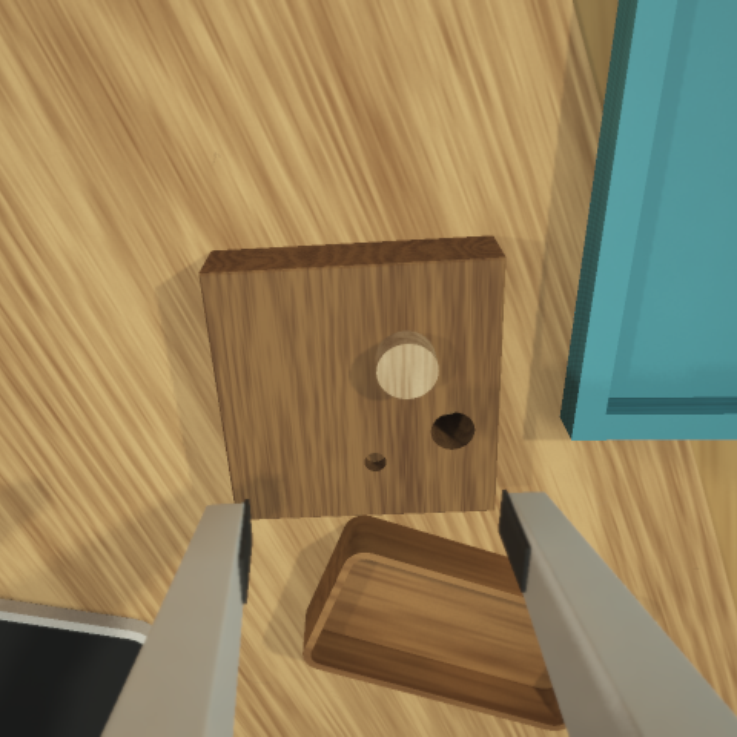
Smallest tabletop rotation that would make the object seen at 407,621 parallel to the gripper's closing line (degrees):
20 deg
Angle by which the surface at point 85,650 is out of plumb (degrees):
90 deg
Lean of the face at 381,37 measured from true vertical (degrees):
90 deg
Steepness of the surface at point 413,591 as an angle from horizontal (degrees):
0 deg
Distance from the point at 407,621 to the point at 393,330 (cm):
11 centimeters
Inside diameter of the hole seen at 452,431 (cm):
1 centimeter
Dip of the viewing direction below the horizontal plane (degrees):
63 deg
